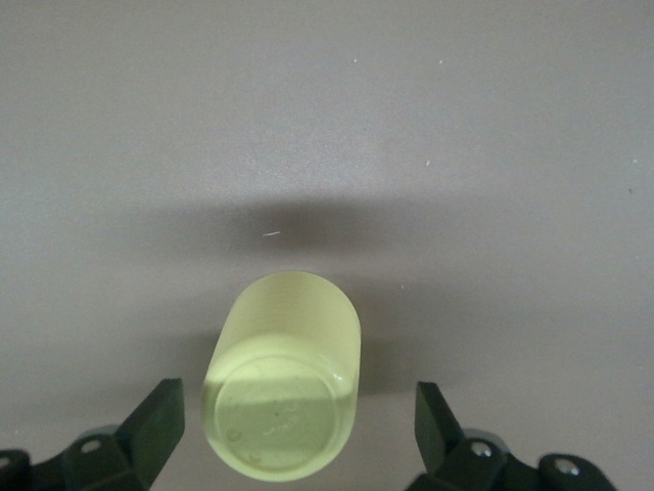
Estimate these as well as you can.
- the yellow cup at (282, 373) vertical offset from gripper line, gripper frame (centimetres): up 2
